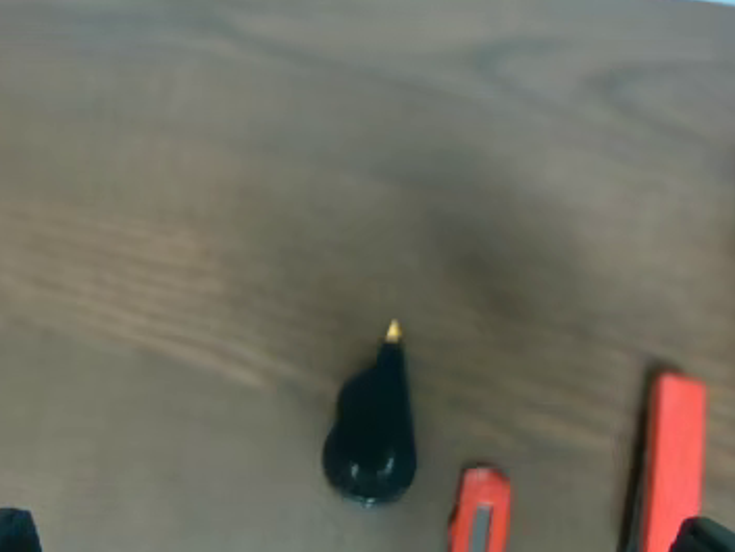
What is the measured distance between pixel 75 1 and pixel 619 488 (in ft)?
1.597

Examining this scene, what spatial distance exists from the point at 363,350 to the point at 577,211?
0.516ft

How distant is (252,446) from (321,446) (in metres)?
0.036

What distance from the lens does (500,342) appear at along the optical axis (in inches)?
14.68

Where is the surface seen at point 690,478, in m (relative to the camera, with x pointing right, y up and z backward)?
(0.145, -0.091, -0.303)

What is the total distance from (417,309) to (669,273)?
0.148 meters

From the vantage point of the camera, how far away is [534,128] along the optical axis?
0.444 meters

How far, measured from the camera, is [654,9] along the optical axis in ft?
1.623

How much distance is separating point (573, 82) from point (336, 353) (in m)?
0.248

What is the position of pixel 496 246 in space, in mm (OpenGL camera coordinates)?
(75, 17, -402)

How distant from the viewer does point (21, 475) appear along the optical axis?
336 mm

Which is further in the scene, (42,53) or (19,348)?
(42,53)

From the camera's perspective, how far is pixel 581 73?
466 millimetres

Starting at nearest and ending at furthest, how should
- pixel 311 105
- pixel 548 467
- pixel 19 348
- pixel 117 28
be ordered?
pixel 548 467 < pixel 19 348 < pixel 311 105 < pixel 117 28

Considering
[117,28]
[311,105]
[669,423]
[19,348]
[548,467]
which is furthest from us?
[117,28]

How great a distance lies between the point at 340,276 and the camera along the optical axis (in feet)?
1.287

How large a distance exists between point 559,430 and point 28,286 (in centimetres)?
30.9

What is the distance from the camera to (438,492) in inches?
13.18

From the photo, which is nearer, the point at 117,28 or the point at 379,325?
the point at 379,325

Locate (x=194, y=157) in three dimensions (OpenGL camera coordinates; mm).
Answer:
(-110, 75, -432)

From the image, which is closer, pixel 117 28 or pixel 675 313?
pixel 675 313

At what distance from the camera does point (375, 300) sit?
384 millimetres

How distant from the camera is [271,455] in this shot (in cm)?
34.3
